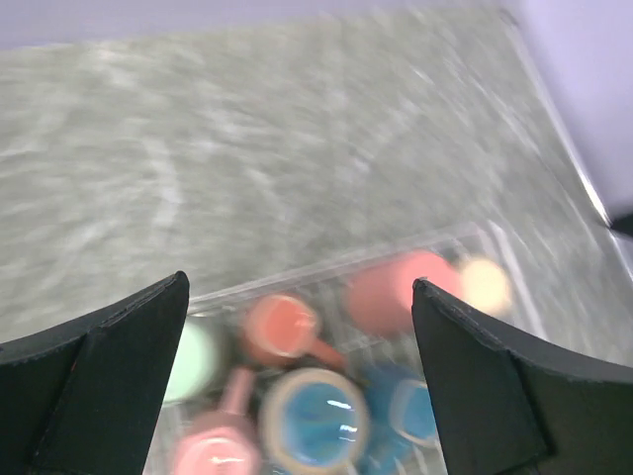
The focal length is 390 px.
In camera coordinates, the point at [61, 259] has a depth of 18.0 in.
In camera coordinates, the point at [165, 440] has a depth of 16.8 in.
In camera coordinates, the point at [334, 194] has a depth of 21.6 in.
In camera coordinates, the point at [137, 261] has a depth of 18.6 in.
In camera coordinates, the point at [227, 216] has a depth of 20.1 in.
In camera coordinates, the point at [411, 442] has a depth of 13.3 in.
